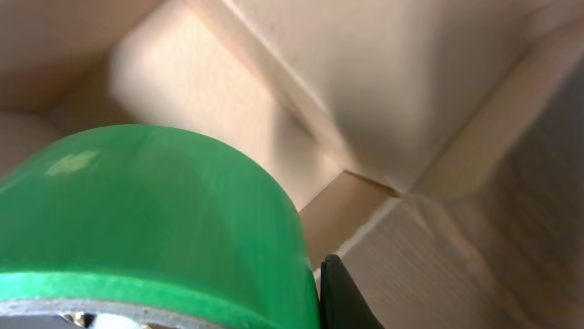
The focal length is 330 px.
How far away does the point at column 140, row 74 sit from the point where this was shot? 23.8 centimetres.
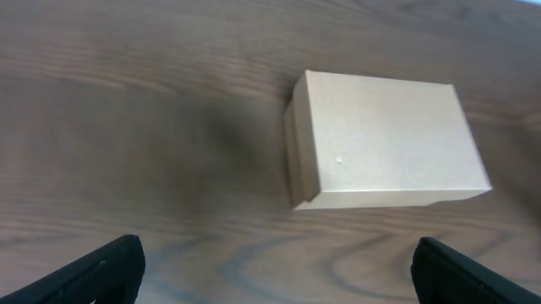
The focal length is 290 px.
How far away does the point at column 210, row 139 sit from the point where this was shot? 37.3 centimetres.
